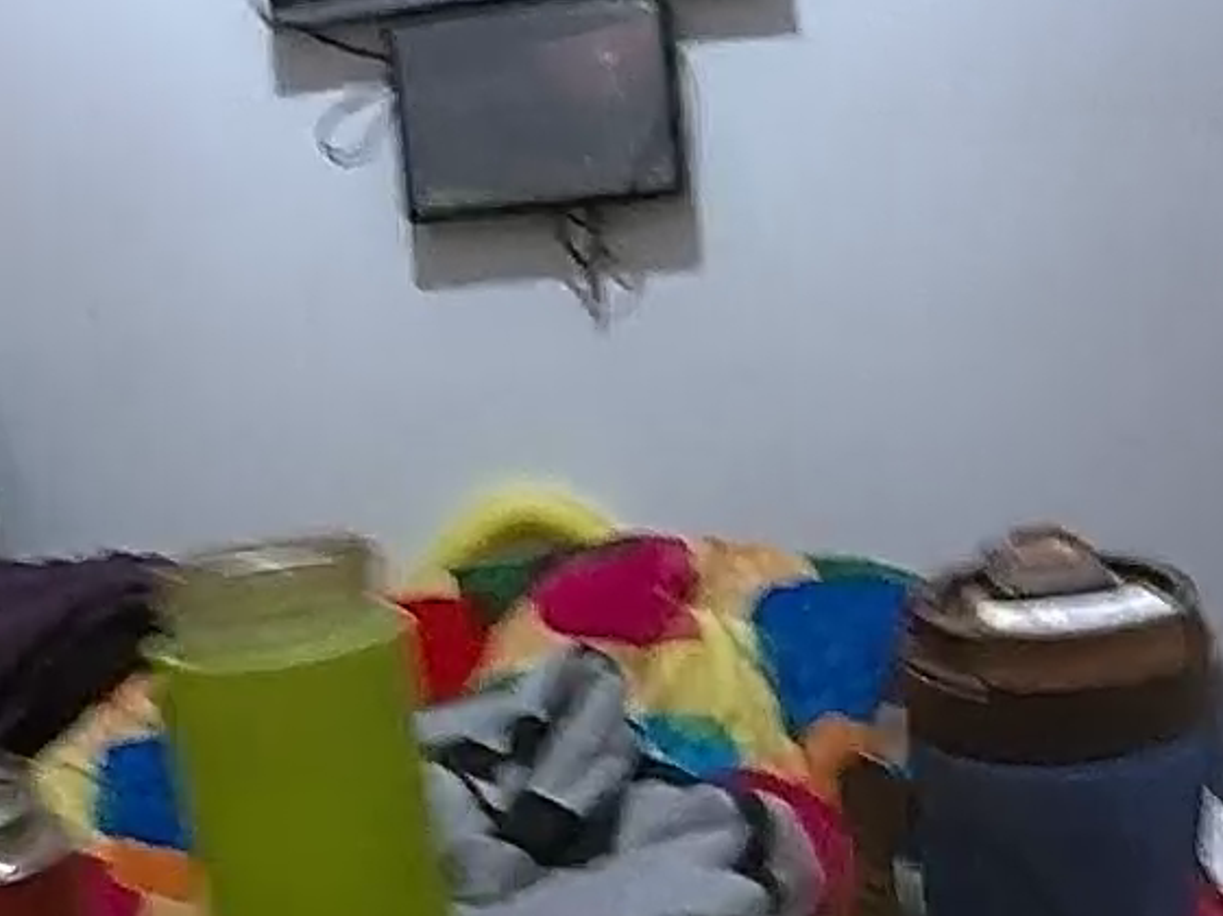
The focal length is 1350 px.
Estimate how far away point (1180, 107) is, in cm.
168.4
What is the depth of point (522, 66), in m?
1.768
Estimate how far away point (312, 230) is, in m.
1.942
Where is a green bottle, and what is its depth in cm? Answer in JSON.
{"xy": [288, 664], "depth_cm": 29.8}
